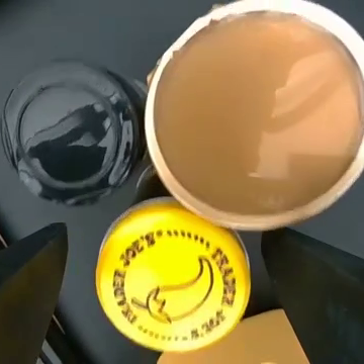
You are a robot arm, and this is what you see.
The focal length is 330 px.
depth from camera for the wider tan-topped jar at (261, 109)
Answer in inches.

3.3in

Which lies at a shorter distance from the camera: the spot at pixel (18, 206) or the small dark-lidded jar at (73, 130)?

the small dark-lidded jar at (73, 130)

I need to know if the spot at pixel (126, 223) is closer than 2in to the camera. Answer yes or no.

no

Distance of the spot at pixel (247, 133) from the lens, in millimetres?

84mm

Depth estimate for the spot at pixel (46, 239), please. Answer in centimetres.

8.7cm

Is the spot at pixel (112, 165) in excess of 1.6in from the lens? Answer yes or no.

yes

